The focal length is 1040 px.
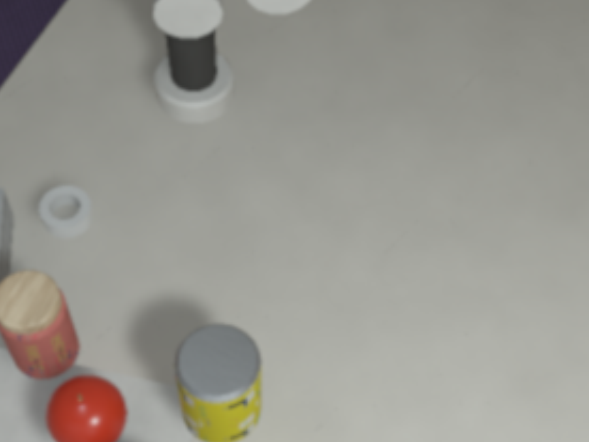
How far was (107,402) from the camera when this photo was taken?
91.5cm

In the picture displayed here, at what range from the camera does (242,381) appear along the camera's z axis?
876 mm

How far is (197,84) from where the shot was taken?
1130mm

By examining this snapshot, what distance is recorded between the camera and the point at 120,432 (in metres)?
0.929

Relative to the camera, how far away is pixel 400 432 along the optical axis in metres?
0.971

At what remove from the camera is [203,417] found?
2.962 feet

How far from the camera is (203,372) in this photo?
2.885 ft

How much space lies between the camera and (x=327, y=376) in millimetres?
1000

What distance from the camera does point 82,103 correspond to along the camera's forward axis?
1.171 m

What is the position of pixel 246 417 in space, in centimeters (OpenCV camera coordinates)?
(-4.3, 17.5, 92.2)
